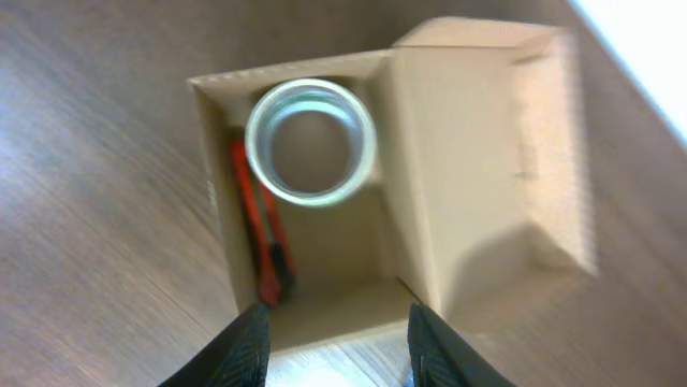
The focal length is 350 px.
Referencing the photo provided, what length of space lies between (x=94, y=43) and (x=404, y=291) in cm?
34.4

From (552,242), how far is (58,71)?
453 mm

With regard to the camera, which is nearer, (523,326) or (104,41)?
(104,41)

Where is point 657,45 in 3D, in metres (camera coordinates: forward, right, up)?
(0.322, 0.295, 0.137)

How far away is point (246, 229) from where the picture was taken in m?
0.32

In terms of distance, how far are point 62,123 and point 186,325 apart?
0.686ft

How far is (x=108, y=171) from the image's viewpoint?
0.31 metres

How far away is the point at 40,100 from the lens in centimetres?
29.5

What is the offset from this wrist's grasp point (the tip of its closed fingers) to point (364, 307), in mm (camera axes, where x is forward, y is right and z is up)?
(194, 20, -61)

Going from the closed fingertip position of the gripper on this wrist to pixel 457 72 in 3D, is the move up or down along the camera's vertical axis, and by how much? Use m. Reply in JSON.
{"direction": "up", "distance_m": 0.124}

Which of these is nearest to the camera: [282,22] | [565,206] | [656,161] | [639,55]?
[565,206]

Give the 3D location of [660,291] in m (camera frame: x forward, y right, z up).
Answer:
(0.380, 0.353, -0.109)

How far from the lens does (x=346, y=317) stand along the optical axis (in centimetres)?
27.6

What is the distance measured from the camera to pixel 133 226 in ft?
1.02

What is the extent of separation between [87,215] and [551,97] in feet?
1.33

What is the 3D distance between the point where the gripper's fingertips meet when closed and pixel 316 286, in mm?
247

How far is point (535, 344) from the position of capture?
0.37 m

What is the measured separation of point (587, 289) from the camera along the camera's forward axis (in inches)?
14.55

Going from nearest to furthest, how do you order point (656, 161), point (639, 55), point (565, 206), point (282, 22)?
1. point (565, 206)
2. point (282, 22)
3. point (639, 55)
4. point (656, 161)

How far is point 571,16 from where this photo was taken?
0.34 meters

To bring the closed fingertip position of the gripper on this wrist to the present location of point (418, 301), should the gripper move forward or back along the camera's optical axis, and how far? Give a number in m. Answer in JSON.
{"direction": "forward", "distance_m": 0.186}

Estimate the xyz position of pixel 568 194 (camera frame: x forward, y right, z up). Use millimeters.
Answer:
(288, 190, -1)

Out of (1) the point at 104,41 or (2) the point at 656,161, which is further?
(2) the point at 656,161

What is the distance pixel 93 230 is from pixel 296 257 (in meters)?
0.18

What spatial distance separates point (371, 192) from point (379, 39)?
5.67 inches

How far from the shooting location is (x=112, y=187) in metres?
0.31
